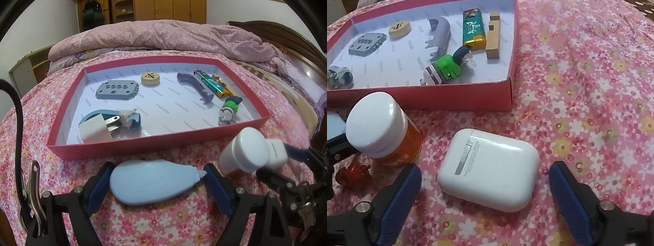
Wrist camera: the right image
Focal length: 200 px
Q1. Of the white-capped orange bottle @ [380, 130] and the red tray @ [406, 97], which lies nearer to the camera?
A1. The white-capped orange bottle

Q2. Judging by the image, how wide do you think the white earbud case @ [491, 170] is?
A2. Approximately 53 millimeters

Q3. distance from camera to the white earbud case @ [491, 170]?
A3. Approximately 106 millimeters

